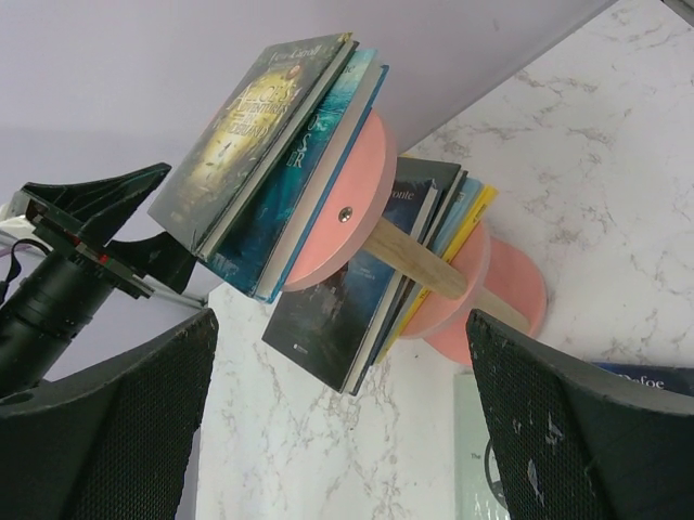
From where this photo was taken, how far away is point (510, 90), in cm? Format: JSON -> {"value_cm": 72.5}
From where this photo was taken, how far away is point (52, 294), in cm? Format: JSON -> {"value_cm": 32.0}
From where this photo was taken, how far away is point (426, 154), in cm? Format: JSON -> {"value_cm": 80.5}
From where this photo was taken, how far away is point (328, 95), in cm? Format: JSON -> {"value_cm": 34.4}
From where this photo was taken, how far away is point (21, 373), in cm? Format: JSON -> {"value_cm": 31.5}
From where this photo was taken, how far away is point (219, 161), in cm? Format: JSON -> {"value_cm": 37.0}
